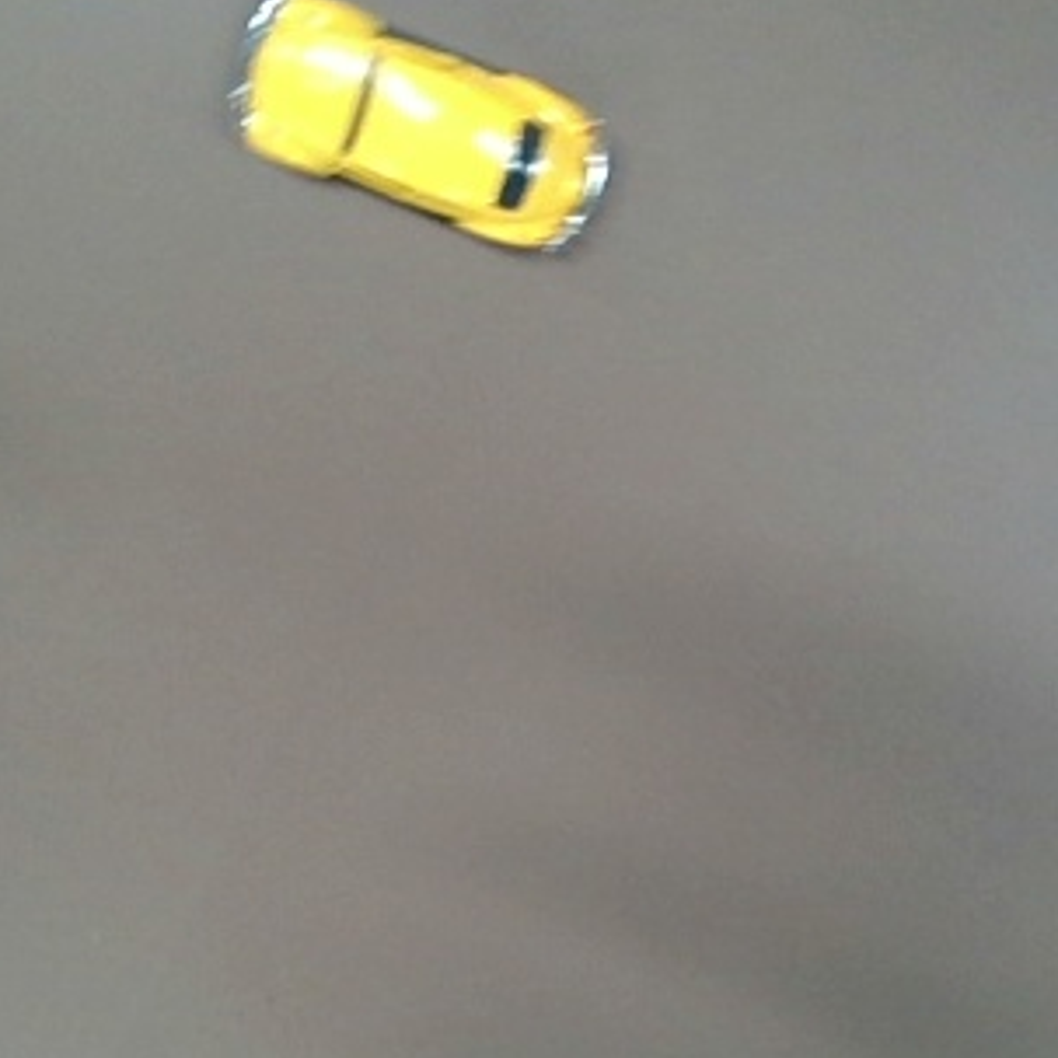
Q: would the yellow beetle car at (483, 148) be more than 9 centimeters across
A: no
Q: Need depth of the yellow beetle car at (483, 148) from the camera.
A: I'd say 38.3 centimeters.
